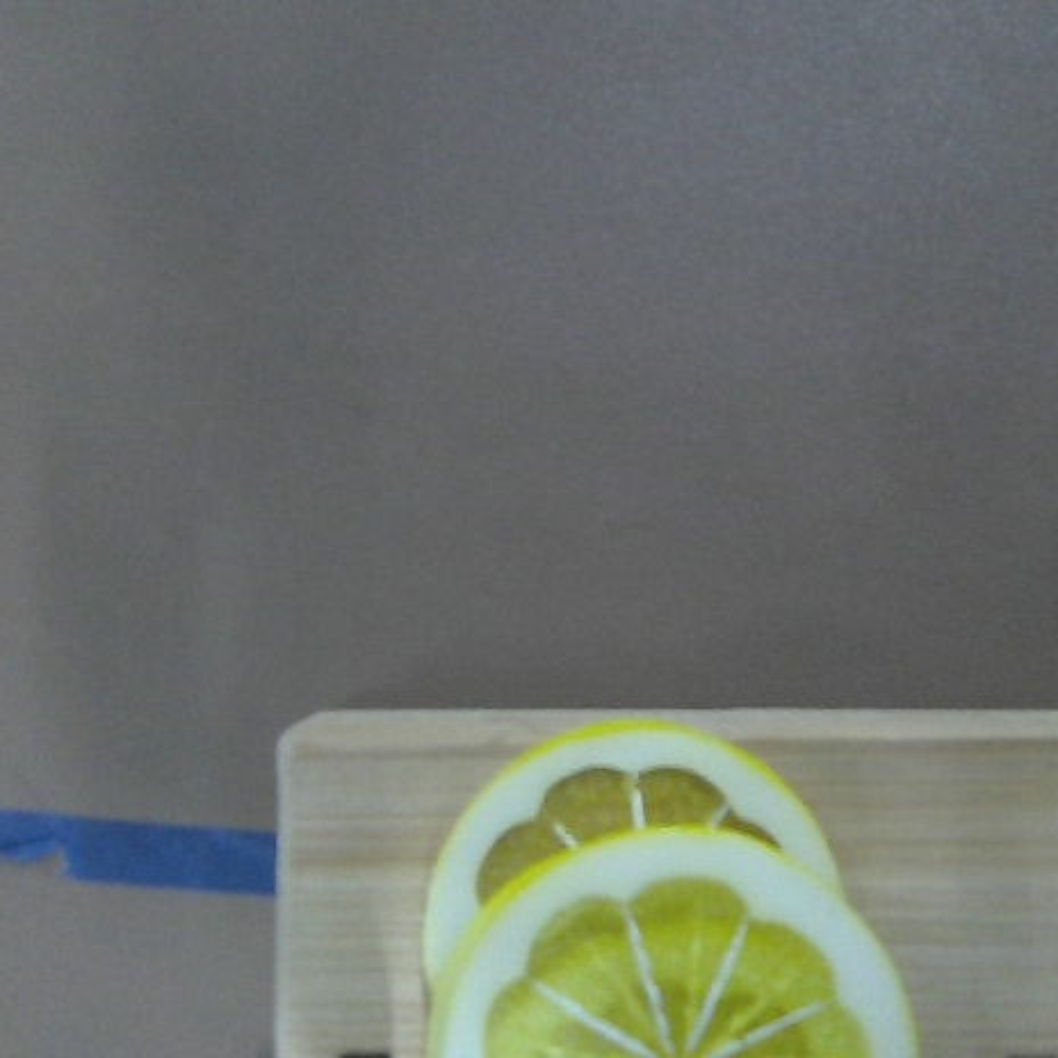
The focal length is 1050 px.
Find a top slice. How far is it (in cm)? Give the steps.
Location: (593, 783)
Opposite edges: (433, 871), (789, 791)
Size in the image = sqrt((789 - 433)^2 + (871 - 791)^2) = 365 px
Physical size: about 4.9 cm
Depth = focal length * physical size / size in the image = 1050 * 4.9 / 365 = 14.1 cm
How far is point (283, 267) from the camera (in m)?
0.168
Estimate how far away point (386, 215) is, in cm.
16.8
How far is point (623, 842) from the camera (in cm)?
13.1
